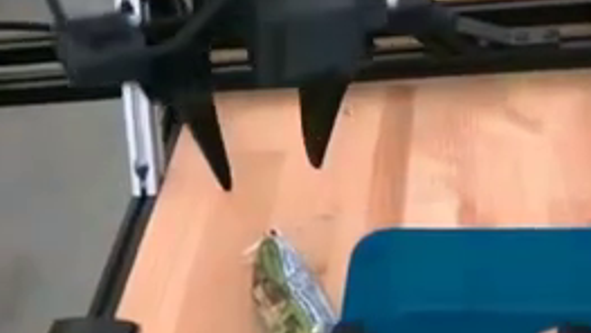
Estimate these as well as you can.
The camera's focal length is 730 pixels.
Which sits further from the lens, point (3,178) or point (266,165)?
point (3,178)
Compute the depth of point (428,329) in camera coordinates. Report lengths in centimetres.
approximately 41.7cm
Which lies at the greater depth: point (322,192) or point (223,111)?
point (223,111)
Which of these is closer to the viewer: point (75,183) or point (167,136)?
point (167,136)
